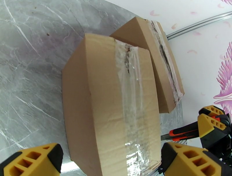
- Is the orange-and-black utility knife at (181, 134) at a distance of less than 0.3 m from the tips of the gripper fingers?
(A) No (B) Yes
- B
